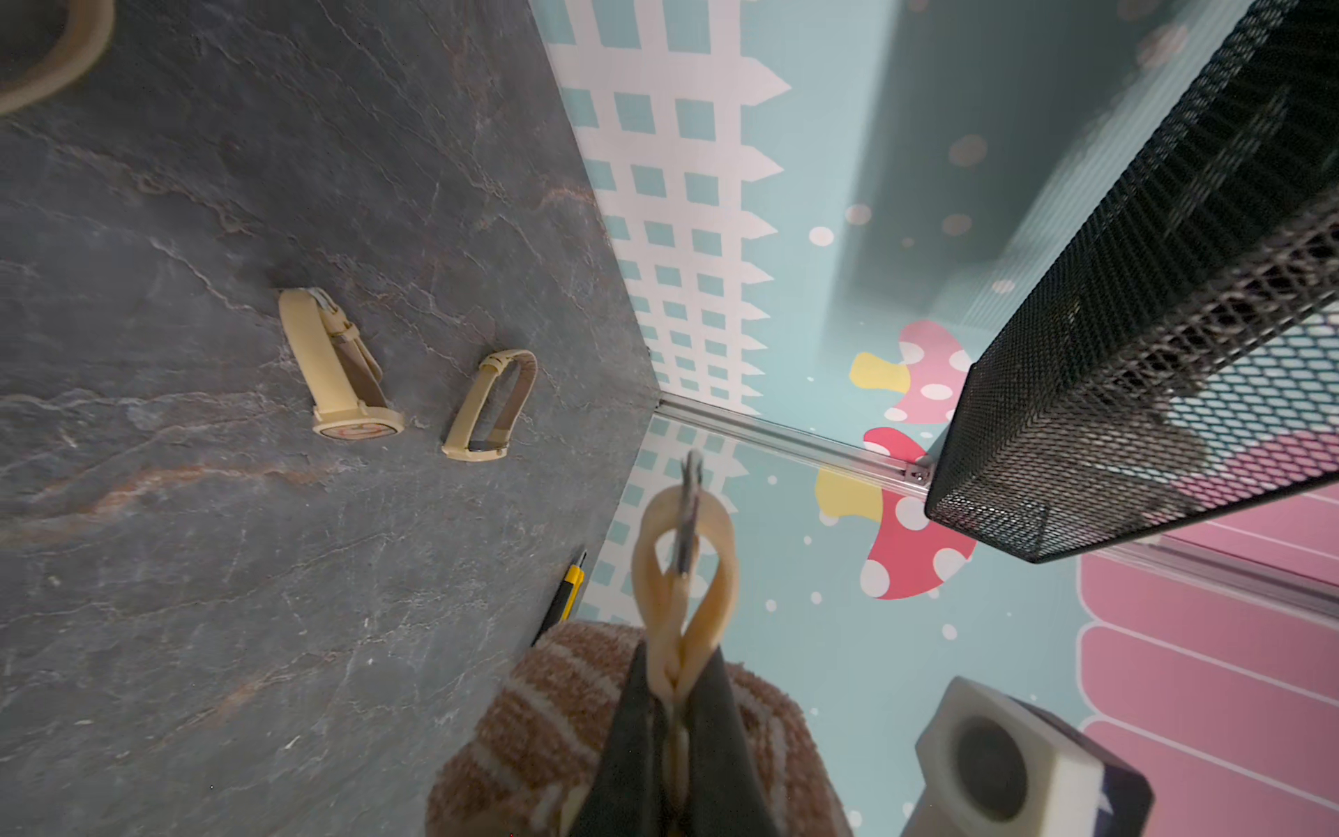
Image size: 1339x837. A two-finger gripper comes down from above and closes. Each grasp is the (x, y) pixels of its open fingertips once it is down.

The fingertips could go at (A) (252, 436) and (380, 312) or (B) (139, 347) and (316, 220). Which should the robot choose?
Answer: A

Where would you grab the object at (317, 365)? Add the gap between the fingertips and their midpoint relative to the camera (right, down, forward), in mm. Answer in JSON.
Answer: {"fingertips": [[270, 425], [374, 330]], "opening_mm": 59, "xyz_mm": [-160, -14, 214]}

